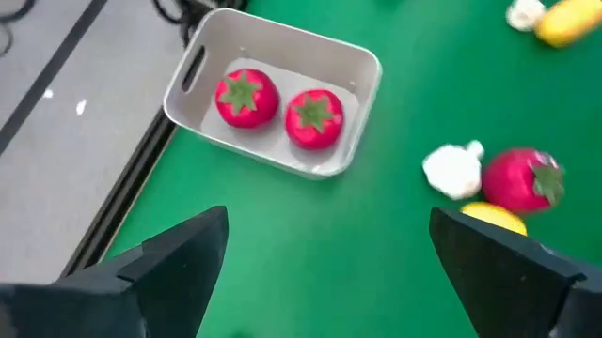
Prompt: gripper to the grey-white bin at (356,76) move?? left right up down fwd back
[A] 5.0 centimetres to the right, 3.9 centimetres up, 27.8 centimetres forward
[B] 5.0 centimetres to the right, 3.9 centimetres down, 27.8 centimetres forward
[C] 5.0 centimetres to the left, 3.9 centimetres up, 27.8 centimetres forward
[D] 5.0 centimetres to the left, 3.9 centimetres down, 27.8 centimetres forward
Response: [A]

